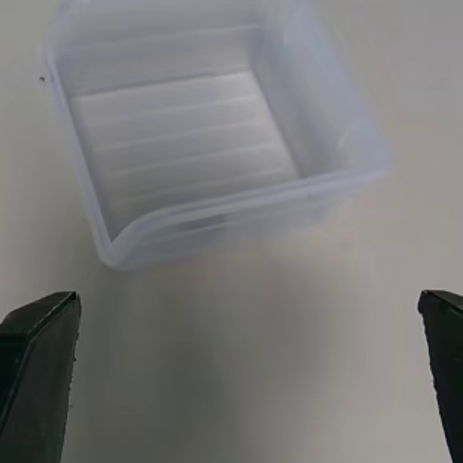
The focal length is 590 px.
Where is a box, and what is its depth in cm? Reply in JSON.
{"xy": [227, 212], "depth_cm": 20.1}
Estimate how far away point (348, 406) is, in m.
0.209
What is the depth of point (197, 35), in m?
0.250
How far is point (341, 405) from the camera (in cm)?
20.9
